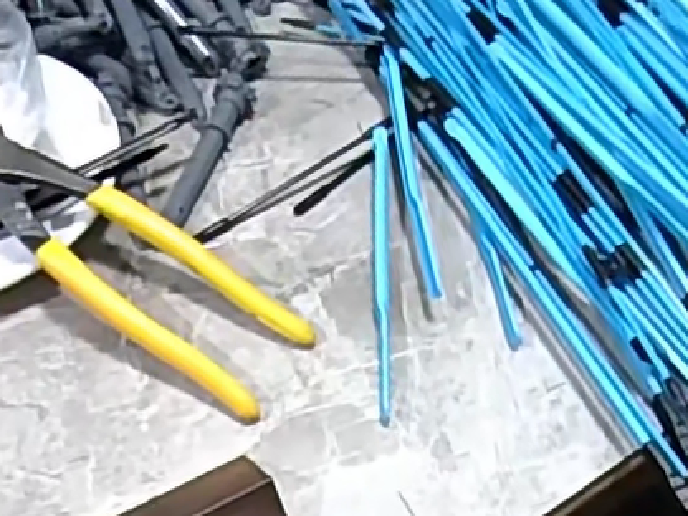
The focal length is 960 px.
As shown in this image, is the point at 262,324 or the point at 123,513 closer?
the point at 123,513

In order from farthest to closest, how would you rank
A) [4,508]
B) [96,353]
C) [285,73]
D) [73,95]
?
[285,73] → [73,95] → [96,353] → [4,508]

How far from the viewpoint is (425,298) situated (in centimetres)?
40.6

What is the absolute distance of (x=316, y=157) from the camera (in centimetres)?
45.8

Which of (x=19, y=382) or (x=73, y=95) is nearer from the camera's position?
(x=19, y=382)

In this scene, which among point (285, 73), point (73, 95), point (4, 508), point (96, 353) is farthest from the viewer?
point (285, 73)

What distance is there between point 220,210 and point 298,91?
0.088 metres

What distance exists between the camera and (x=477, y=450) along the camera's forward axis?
1.193 feet

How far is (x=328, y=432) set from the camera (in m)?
0.366

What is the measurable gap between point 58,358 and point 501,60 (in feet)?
0.784

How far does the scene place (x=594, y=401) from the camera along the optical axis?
0.378m

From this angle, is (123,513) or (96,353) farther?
(96,353)

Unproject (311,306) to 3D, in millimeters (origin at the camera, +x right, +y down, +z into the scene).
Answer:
(-14, 20, 403)

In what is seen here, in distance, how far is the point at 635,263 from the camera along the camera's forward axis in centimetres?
39.5

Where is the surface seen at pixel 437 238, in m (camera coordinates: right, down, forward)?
(0.042, -0.009, 0.431)

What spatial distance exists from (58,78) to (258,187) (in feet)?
0.357

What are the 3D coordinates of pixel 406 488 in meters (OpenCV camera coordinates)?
(0.023, 0.085, 0.354)

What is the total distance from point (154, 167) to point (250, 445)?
0.154 m

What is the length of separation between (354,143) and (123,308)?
0.484 feet

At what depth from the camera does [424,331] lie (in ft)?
1.304

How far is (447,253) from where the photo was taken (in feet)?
1.393

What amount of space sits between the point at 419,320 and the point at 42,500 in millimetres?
163

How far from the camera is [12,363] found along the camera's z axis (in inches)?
15.05
